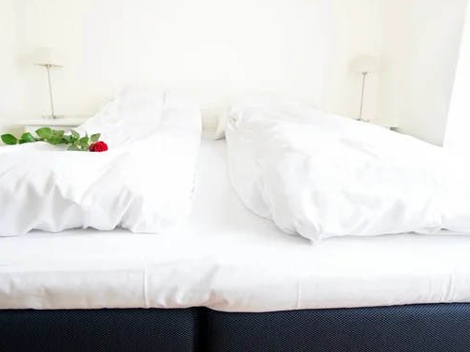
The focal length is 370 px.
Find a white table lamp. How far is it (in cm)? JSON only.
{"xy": [48, 63], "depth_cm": 214.7}
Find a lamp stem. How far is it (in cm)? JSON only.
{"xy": [50, 88], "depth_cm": 233.7}
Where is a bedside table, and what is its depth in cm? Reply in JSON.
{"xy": [53, 124], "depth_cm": 213.9}
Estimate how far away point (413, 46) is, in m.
2.17
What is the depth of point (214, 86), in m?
2.45
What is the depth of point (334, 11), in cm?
242.3
